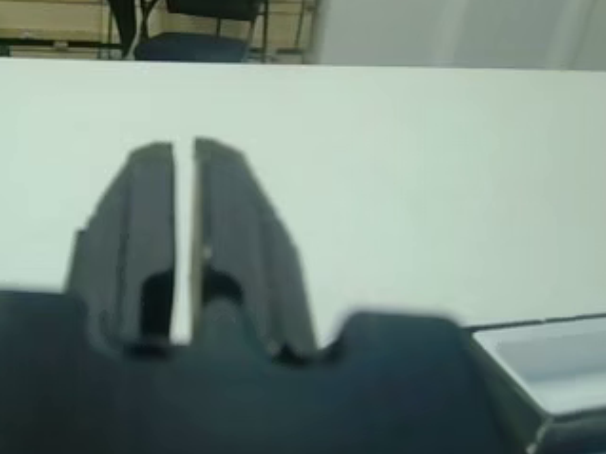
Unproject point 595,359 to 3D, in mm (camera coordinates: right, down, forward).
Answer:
(115, 53, 260)

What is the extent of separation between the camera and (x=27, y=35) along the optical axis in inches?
92.20

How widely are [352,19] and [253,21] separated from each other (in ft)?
1.67

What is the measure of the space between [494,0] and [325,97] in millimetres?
2440

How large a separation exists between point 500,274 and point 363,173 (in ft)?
0.44

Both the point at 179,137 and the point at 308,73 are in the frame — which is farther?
the point at 308,73

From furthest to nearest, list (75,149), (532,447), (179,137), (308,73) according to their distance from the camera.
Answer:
(308,73) → (179,137) → (75,149) → (532,447)

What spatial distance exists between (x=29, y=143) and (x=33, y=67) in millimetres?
246

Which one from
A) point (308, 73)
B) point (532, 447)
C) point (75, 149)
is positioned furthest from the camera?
point (308, 73)

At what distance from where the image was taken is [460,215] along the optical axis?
38.7 centimetres

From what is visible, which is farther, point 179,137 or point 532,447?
point 179,137

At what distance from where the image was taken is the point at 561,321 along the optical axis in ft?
0.84

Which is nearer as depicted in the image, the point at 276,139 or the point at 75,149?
the point at 75,149

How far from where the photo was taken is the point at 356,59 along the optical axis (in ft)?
9.10

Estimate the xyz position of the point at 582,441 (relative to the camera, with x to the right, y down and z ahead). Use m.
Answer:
(0.092, 0.072, 0.218)

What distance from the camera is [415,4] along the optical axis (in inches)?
106.05

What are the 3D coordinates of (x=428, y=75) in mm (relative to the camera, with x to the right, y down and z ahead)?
(155, -194, 755)

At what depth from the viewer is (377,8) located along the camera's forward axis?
2682 millimetres

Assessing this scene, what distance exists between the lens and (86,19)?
2.39m

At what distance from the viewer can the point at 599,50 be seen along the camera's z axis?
8.979 feet

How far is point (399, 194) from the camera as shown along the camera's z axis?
404mm

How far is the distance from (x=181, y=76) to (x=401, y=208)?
345mm

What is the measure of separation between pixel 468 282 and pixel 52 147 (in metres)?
0.30
